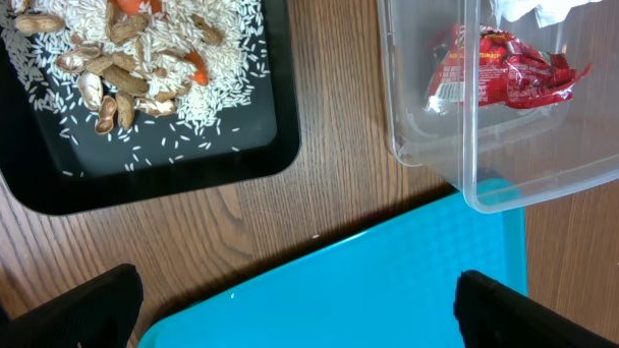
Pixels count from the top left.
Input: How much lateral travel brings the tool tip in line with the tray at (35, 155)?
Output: 18.2 cm to the left, approximately.
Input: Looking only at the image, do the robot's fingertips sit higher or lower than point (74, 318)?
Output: In the image, the robot's fingertips appear higher than point (74, 318).
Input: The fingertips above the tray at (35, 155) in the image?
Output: No.
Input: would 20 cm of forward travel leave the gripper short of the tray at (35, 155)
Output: no
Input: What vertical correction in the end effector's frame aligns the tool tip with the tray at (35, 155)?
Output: It's 2.0 cm down.
